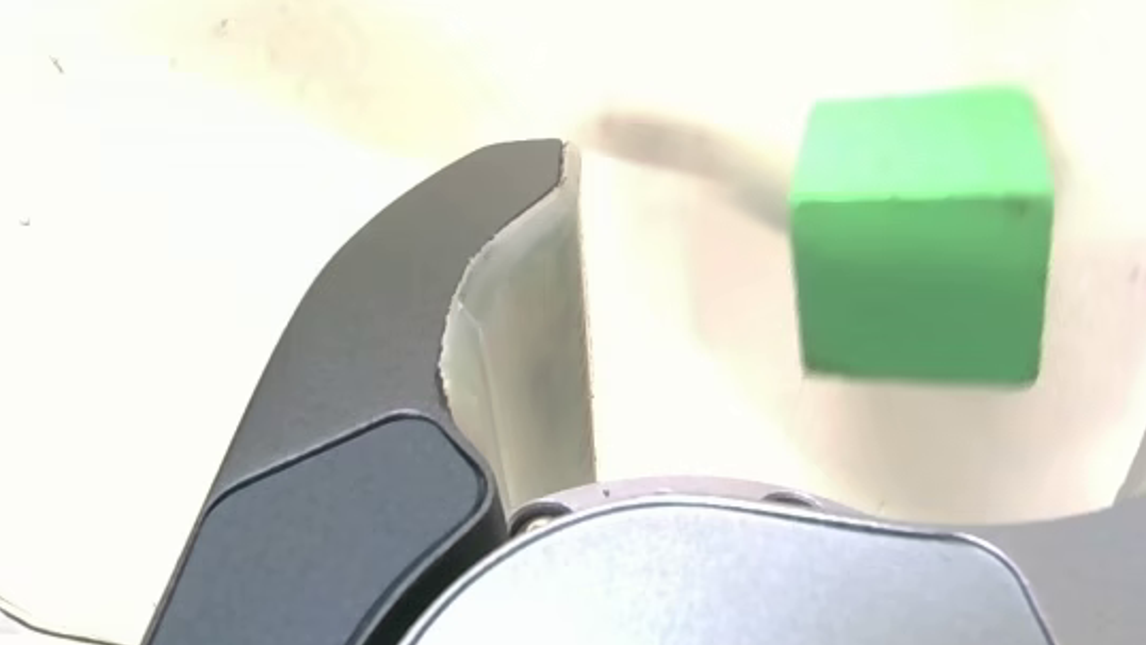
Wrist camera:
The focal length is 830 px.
**Question:** Do you know how wide the green cube is? In centimetres, please. Digits only.
**Answer:** 4.1

